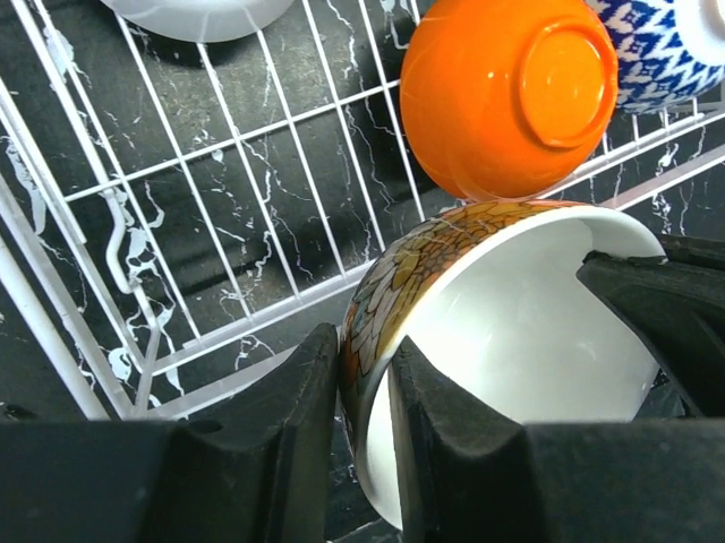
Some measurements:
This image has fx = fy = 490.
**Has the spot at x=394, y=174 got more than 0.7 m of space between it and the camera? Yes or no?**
No

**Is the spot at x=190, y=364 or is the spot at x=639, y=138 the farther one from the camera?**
The spot at x=639, y=138

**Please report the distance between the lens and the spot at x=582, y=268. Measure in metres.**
0.163 m

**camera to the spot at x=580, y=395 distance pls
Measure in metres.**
0.178 m

